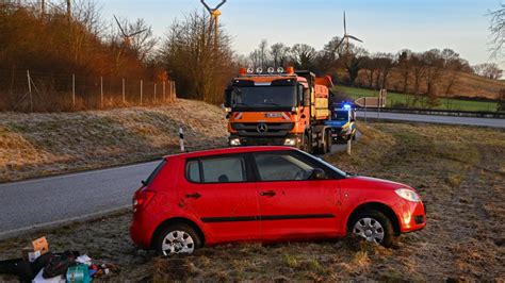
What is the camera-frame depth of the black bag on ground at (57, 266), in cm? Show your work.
Edge pixels: (68, 250), (48, 278)
Real size across the view ≈ 36.6 cm
Size in the image = √((68 − 48)² + (278 − 250)²) = 34 px
Focal length ≈ 510 px
Distance from the camera = focal length × real size ÷ size in the image = 510 × 36.6 ÷ 34 = 549.0 cm
